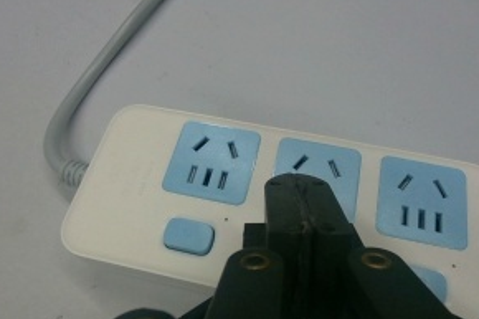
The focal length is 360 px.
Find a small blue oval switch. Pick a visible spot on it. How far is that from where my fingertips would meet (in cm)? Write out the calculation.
Where the fingertips would meet: pixel (290, 204), depth ~ 11.2 cm
Small blue oval switch: pixel (189, 237), depth ~ 13.2 cm
Ahead = object depth - fingertip depth = 13.2 - 11.2 = 2.0 cm
Right of the fingertips ~ -3.6 cm
Down from the fingertips ~ 1.3 cm
Total distance = sqrt(ahead**2 + right**2 + down**2) = sqrt(2.0**2 + (-3.6)**2 + 1.3**2) = 4.3 cm
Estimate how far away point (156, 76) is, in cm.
20.4
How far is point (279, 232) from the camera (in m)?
0.078
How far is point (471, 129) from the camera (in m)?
0.188
